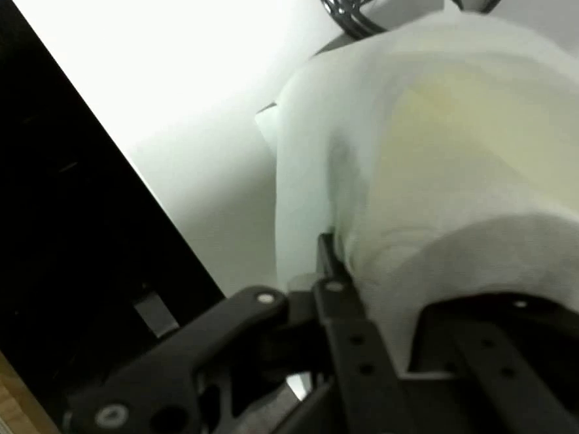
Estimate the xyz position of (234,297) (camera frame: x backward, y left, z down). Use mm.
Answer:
(-120, 14, 20)

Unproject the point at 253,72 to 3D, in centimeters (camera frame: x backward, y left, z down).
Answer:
(-37.7, 2.9, -11.4)

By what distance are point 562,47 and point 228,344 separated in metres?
0.426

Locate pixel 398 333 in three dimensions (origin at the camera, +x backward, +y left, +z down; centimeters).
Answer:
(-12.7, -2.8, 3.0)

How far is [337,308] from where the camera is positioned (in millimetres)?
116

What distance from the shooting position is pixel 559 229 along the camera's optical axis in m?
0.115

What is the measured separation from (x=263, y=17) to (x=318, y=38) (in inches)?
1.82

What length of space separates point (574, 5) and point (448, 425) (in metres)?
0.430

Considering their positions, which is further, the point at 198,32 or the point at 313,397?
the point at 198,32

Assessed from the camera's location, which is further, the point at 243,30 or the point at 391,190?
the point at 243,30

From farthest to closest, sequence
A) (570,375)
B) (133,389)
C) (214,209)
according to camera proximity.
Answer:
1. (214,209)
2. (570,375)
3. (133,389)

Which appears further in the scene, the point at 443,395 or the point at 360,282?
the point at 360,282

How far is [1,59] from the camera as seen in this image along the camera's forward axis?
982 mm

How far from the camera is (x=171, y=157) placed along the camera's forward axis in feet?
1.264

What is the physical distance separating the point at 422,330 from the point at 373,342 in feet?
0.101

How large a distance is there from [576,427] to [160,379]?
0.229 ft

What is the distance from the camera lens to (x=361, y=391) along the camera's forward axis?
8.2 centimetres

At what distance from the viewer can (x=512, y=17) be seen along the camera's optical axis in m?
0.396

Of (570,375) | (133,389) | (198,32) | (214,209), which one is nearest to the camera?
(133,389)

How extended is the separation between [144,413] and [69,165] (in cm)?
108.4

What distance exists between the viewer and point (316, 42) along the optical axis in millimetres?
379

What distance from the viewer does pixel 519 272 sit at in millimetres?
119

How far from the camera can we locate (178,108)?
14.81 inches
